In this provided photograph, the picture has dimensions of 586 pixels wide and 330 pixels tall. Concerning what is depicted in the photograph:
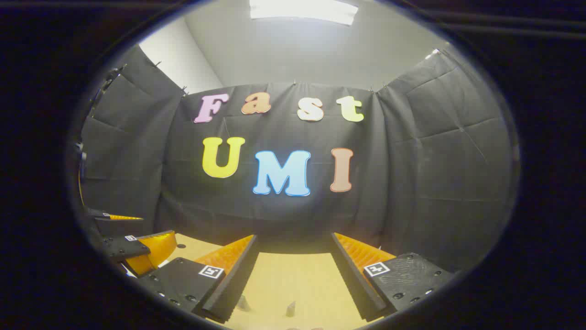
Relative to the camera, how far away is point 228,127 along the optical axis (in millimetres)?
1038

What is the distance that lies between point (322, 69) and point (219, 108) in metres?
1.395

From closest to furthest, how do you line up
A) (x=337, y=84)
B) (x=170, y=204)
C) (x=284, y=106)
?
(x=170, y=204) → (x=284, y=106) → (x=337, y=84)

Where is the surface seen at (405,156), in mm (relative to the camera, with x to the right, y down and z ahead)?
(870, -103, 892)

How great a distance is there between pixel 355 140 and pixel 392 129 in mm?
433

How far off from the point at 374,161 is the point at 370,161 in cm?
3.5

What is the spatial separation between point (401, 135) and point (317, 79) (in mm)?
1405

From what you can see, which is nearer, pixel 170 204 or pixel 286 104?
pixel 170 204

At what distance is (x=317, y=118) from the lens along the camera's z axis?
1.178 metres

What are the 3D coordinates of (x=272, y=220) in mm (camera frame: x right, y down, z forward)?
(-122, 356, 845)

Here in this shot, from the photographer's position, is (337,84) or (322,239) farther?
(337,84)

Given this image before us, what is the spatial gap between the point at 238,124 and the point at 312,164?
0.669m

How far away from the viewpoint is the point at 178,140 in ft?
2.880

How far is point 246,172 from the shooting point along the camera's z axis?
930 millimetres

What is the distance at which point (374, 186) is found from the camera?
0.976 metres

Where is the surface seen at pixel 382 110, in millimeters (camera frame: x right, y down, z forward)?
(978, -712, 1263)

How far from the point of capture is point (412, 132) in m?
0.848

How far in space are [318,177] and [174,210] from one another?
1.113 meters

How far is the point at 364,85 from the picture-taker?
166.5cm

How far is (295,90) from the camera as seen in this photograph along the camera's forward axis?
1352 millimetres

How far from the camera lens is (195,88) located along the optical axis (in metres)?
1.015

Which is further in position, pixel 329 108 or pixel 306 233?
pixel 329 108

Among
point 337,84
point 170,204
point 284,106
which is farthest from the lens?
point 337,84
